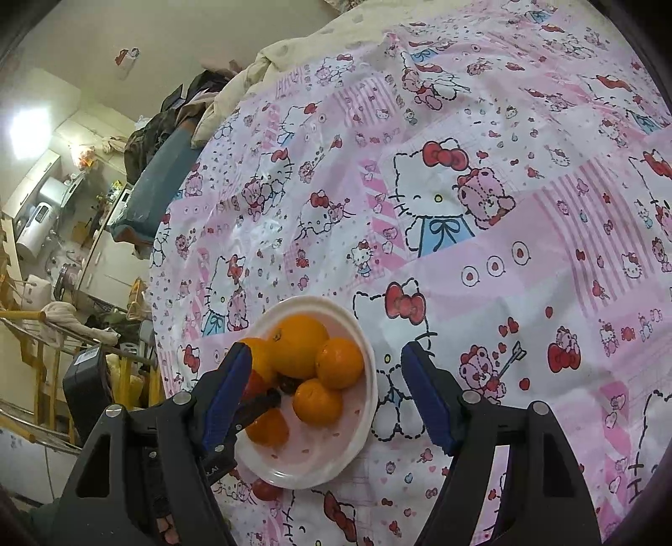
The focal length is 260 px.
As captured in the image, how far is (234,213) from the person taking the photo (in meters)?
0.42

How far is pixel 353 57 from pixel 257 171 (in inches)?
15.40

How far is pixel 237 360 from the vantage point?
0.328 feet

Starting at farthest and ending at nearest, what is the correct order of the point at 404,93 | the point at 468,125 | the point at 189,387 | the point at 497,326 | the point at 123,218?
1. the point at 123,218
2. the point at 189,387
3. the point at 404,93
4. the point at 468,125
5. the point at 497,326

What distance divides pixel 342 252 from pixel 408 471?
0.22 meters

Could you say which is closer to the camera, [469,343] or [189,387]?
[469,343]

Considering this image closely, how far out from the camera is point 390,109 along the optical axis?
0.29m

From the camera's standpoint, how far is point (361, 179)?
298 millimetres

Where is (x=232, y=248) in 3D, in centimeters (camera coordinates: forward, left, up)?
(40.5, 15.3, 5.1)

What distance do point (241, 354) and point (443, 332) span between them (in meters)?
0.14

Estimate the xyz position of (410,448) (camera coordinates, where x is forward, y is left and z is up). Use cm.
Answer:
(16.0, -6.5, -12.9)

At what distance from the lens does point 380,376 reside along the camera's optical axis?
0.649ft

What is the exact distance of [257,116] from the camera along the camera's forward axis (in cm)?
52.4

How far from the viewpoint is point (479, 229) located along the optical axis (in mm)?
181

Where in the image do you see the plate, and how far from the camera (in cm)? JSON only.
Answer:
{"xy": [361, 429], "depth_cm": 17.2}

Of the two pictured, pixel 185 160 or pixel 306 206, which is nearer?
pixel 306 206

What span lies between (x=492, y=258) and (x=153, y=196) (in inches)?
25.63

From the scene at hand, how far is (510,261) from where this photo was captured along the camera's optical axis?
0.509 feet
